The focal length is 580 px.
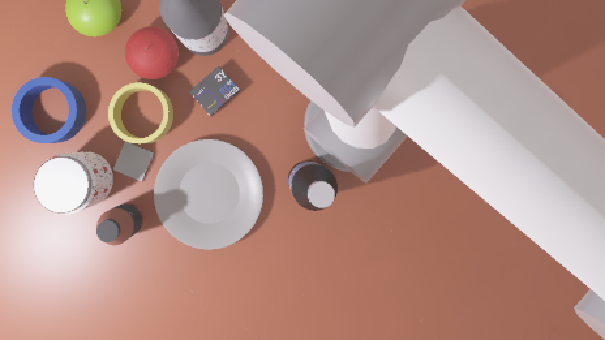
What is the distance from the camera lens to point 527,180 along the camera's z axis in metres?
0.389

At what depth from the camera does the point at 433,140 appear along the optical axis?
38.3cm

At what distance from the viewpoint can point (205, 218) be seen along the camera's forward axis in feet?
2.960

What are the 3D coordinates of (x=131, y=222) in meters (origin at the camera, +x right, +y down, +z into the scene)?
(-0.244, 0.074, 0.817)

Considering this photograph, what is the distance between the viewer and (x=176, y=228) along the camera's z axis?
888 millimetres

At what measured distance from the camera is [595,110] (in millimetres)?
935

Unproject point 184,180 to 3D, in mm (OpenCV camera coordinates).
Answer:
(-184, 16, 897)

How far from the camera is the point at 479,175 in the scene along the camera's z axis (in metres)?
0.395

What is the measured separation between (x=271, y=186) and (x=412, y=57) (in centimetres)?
58.3

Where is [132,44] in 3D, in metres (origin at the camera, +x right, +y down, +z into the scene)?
(-0.248, -0.182, 0.817)

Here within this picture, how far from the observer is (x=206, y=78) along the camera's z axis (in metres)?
0.869

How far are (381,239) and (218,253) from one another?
251mm

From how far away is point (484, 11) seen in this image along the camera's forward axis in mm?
915

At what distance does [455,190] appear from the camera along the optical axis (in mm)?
928
